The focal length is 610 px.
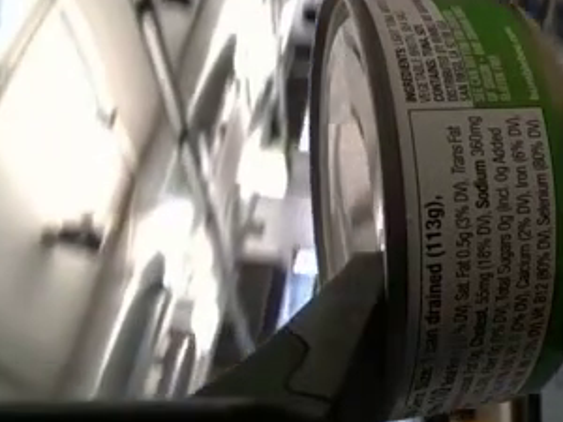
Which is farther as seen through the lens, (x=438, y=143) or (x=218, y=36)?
(x=218, y=36)

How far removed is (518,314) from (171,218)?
461.7 cm

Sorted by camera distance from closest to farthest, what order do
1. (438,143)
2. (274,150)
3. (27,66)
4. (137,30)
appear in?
(438,143) < (27,66) < (137,30) < (274,150)

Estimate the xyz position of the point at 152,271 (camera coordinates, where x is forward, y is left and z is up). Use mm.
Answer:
(4520, 850, -403)

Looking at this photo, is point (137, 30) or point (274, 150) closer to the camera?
point (137, 30)

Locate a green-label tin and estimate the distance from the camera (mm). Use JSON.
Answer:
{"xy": [460, 190], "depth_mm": 84}

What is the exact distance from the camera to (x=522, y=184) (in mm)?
84

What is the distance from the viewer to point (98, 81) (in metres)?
4.000

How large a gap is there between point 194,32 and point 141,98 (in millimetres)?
582

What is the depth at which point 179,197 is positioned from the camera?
4.626 meters

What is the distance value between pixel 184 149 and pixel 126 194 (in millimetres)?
494

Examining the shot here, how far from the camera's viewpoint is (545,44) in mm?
92

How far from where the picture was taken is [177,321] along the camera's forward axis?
4.935 m

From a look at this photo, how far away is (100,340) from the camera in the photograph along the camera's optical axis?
4407mm

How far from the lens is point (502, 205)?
84 mm

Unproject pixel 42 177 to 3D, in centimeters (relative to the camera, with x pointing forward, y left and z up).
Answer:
(387.3, 134.7, 20.8)

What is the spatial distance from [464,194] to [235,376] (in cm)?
4.0

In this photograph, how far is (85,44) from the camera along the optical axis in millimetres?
3825
